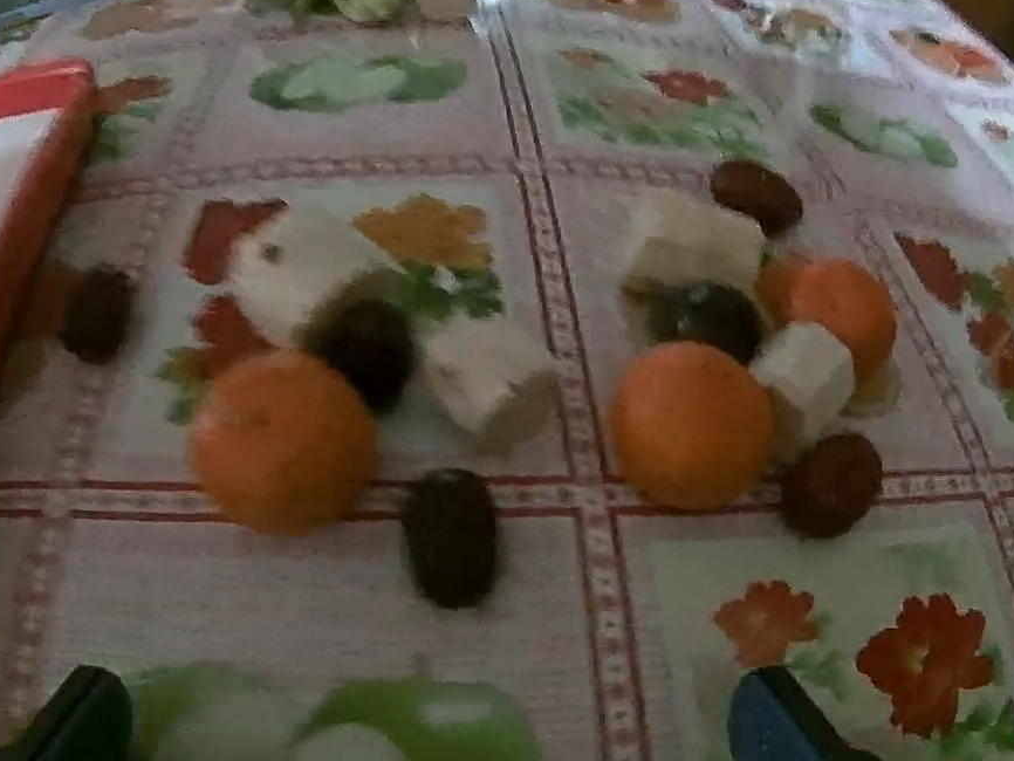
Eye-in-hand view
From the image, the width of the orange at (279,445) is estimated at 3.4 centimetres.
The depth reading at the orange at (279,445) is 12.8 centimetres.
